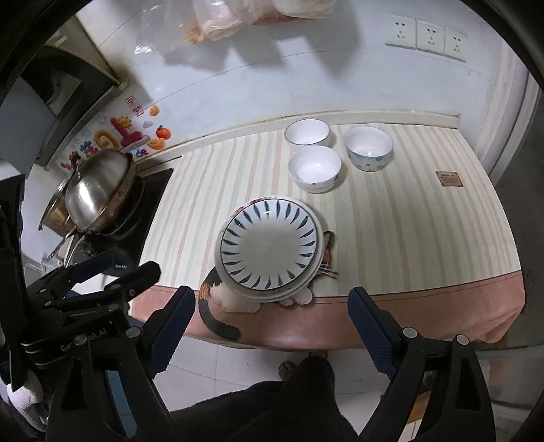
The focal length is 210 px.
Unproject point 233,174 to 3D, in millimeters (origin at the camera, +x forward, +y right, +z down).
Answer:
(549, -101, -151)

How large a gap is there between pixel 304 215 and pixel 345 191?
4.83 inches

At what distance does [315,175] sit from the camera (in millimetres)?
462

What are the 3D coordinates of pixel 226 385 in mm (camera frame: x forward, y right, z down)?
(958, -259, 903)

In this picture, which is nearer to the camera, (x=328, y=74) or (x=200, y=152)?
(x=328, y=74)

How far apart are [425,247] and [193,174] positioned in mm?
641

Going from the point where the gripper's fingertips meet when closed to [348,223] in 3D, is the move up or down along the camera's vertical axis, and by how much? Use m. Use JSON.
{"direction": "up", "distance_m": 0.049}

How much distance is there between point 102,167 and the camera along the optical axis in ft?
1.435

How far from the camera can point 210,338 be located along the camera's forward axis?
14.30 inches

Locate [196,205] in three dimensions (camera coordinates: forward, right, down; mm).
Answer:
(534, -199, -65)

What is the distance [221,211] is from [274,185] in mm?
143

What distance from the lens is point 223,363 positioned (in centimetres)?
102.7

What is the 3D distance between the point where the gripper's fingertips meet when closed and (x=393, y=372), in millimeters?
88

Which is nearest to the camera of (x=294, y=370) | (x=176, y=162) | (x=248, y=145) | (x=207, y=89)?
(x=207, y=89)

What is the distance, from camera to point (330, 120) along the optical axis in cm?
52.9

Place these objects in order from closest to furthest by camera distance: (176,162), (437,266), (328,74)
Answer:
(437,266)
(328,74)
(176,162)

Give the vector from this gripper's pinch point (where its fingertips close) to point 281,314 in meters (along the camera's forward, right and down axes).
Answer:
(0.219, 0.017, 0.111)

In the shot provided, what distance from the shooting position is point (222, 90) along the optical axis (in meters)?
0.475

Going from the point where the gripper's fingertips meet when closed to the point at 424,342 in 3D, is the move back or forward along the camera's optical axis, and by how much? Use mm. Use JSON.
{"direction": "back", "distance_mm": 72}

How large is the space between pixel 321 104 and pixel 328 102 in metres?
0.022

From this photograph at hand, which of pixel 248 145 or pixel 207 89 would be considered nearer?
pixel 207 89

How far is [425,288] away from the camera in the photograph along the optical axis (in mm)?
289

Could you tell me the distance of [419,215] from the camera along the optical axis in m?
0.353

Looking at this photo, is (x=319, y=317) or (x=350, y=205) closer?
(x=319, y=317)

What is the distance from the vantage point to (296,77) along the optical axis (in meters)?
0.429

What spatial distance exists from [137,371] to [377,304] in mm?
353

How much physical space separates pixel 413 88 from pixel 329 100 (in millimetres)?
254
